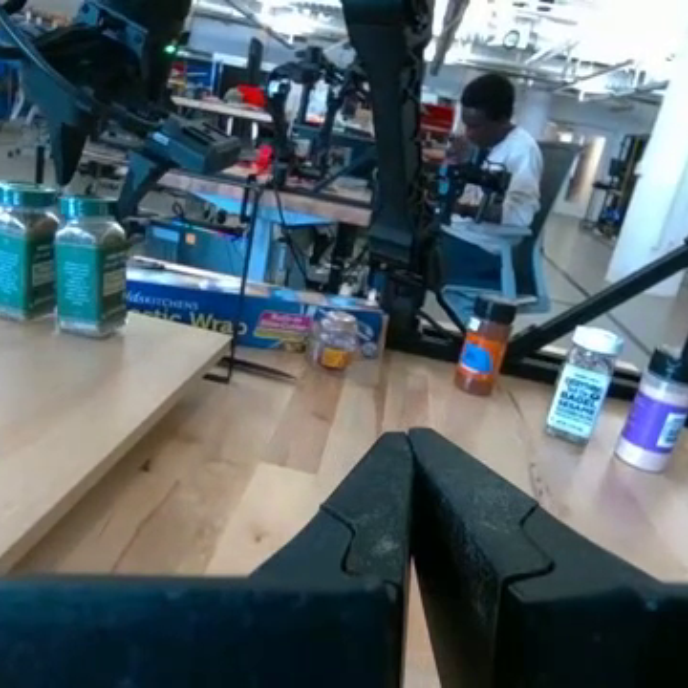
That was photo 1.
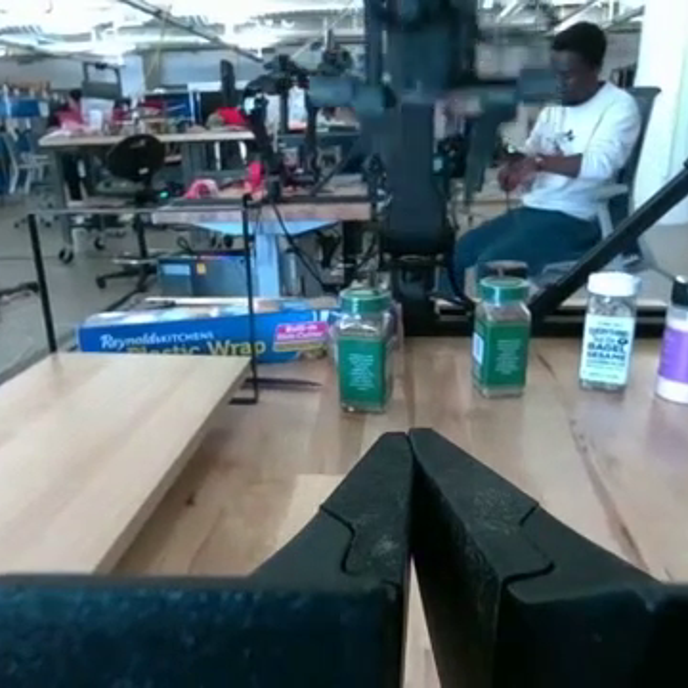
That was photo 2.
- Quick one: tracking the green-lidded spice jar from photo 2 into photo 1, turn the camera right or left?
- left
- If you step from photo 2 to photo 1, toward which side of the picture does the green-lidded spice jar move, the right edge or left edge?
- left edge
